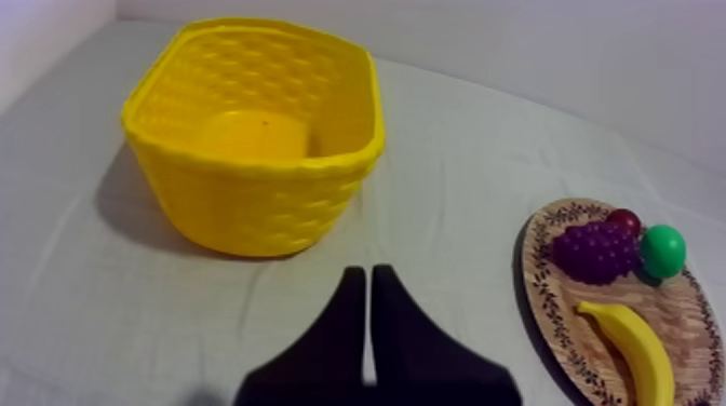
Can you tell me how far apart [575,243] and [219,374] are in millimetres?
350

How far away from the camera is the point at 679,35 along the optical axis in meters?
0.569

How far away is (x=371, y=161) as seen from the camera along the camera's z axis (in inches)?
11.51

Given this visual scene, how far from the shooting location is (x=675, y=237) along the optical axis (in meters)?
0.409

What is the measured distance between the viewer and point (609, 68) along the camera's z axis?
640 mm

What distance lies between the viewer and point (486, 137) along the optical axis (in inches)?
22.82

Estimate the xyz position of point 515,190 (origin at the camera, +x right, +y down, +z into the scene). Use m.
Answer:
(0.193, -0.020, 0.501)

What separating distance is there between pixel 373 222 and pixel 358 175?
0.390ft

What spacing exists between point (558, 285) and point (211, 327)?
0.327 meters

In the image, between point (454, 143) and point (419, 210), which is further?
point (454, 143)

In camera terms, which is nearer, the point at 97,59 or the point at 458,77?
the point at 97,59

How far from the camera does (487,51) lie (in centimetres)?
65.2

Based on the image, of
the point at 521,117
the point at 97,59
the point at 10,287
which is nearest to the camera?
the point at 10,287

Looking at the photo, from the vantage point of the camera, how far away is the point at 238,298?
0.313 metres

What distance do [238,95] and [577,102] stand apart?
603 millimetres

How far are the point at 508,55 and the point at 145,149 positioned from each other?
604mm

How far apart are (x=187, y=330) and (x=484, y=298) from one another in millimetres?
258

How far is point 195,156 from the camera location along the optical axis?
0.247 meters

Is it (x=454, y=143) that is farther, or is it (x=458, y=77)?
(x=458, y=77)

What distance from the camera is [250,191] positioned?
0.878 ft

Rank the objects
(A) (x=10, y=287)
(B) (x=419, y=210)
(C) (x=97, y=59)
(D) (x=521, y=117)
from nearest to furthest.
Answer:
(A) (x=10, y=287) → (B) (x=419, y=210) → (C) (x=97, y=59) → (D) (x=521, y=117)

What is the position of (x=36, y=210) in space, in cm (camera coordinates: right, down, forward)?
(-31.8, 0.4, 31.5)

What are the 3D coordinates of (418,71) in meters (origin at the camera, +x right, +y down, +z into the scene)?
(0.095, -0.228, 0.680)
